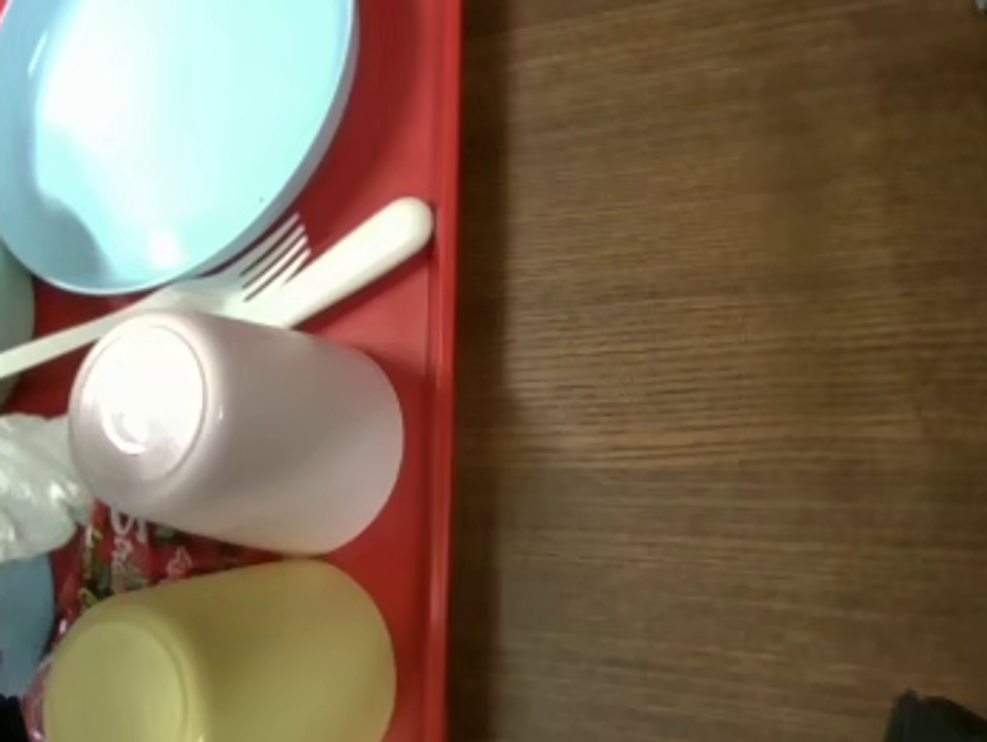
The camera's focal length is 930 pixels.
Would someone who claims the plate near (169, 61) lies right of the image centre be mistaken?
yes
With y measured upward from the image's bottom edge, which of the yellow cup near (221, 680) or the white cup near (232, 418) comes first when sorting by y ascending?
the yellow cup
